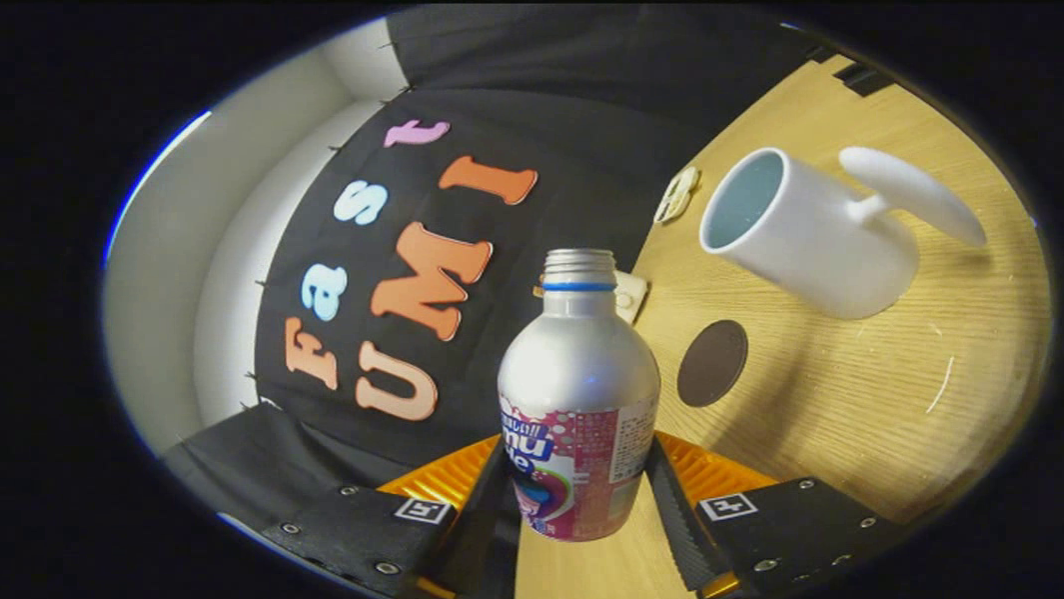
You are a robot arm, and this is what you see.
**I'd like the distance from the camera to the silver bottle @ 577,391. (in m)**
That's 0.100 m.

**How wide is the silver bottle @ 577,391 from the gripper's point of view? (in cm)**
It measures about 5.7 cm.

